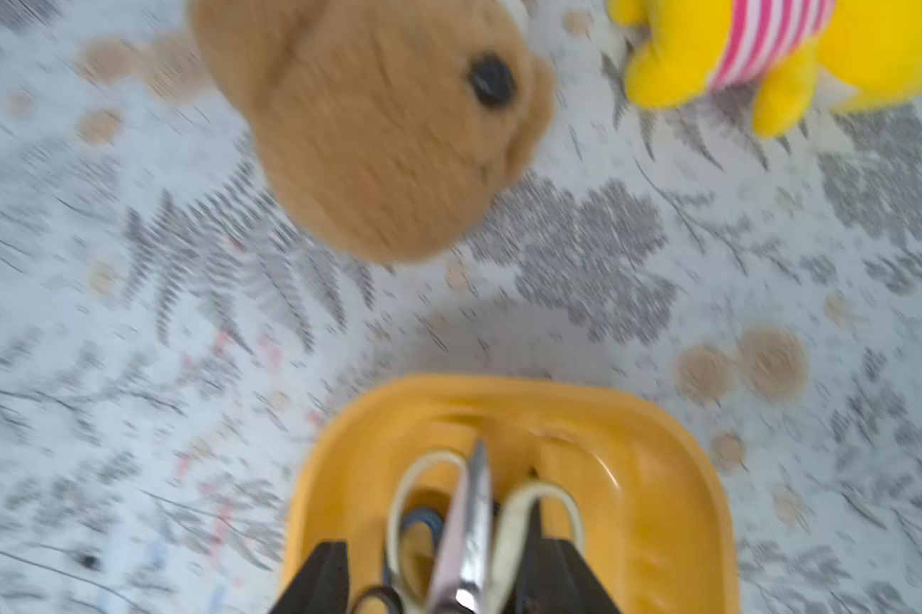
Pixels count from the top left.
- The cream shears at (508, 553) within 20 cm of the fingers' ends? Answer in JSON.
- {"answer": true}
